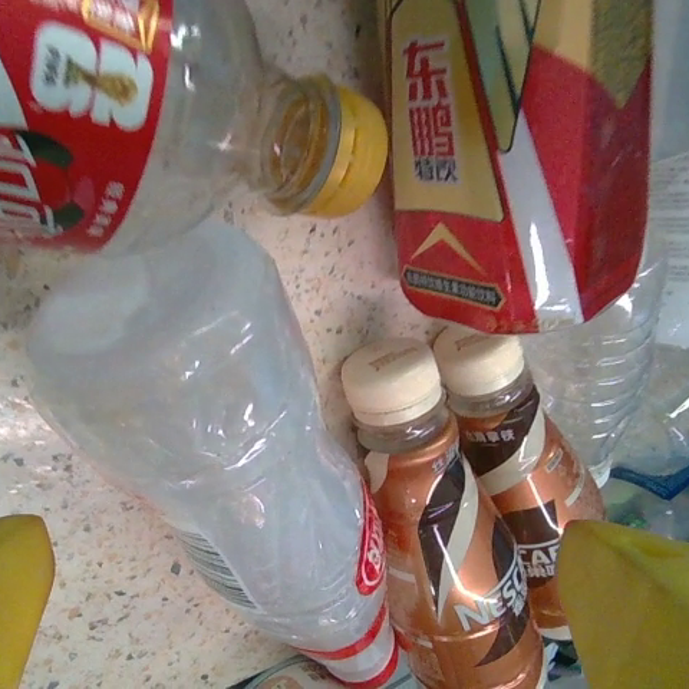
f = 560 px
From the gripper's perspective, how far above or below its aim is the red label near (27, 106) in cm? Return JSON. Count down as positive. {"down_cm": -6.8}
After going 10 centimeters forward, am I still short of the white cap near (391, 379)? Return JSON. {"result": false}
Compute the depth of the red label near (27, 106) in camera coordinates. Use cm. Return JSON. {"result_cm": 6.9}
to reach the red label near (27, 106) do the jaws go right? Return JSON. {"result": false}
From the wrist camera view, is the white cap near (391, 379) on the gripper's left side? Return JSON. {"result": false}
